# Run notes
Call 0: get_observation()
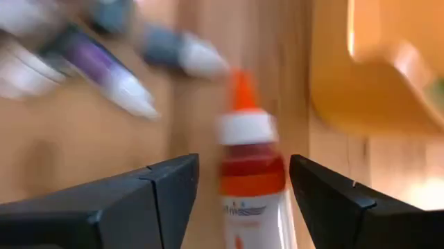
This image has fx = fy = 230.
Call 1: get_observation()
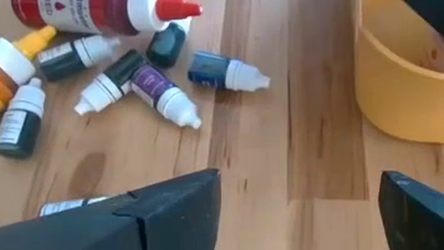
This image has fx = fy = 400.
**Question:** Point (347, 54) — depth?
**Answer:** 25.5 cm

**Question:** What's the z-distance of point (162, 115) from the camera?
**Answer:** 24.6 cm

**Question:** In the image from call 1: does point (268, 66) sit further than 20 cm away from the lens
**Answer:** yes

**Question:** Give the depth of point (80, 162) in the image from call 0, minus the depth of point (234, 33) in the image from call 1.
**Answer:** -15.7 cm

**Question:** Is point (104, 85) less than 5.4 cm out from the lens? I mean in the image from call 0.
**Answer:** no

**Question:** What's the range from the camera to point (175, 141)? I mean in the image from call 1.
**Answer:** 23.7 cm

